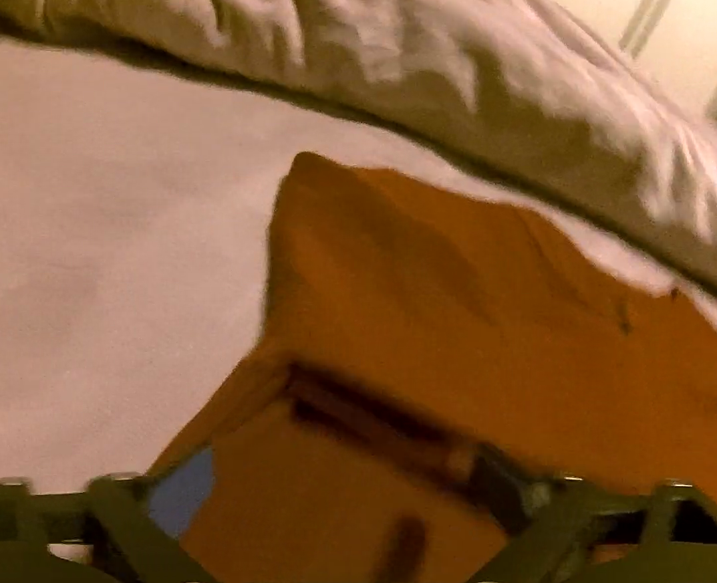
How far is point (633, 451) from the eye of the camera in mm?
232

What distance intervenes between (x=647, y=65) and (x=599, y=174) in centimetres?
180.7

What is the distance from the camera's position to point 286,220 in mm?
261

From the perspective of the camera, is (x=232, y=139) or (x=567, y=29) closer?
(x=232, y=139)

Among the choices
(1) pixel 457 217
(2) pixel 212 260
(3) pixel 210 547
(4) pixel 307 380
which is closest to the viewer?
(3) pixel 210 547

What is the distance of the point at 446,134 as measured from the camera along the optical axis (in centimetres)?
42.5

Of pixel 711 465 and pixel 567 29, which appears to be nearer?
pixel 711 465

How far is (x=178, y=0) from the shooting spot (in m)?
0.35

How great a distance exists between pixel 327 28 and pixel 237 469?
35.4 cm

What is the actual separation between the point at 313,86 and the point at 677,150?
0.35 meters

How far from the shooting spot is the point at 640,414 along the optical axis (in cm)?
25.7

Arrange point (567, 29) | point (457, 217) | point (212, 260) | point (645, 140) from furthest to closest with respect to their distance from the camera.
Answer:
point (567, 29)
point (645, 140)
point (457, 217)
point (212, 260)

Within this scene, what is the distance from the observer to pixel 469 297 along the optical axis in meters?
0.28

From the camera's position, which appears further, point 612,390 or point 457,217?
point 457,217

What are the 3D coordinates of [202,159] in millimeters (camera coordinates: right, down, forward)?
(-99, -85, 302)

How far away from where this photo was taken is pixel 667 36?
1.57 m

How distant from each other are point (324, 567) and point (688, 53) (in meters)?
2.27

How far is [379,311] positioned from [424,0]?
0.30 m

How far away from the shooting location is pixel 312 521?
157 mm

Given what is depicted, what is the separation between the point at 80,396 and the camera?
164 mm

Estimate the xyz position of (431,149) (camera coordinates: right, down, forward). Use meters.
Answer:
(0.064, -0.125, 0.426)

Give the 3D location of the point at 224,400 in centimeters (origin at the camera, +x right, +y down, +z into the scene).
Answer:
(-4.8, 3.9, 17.3)

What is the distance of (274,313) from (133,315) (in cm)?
6.2
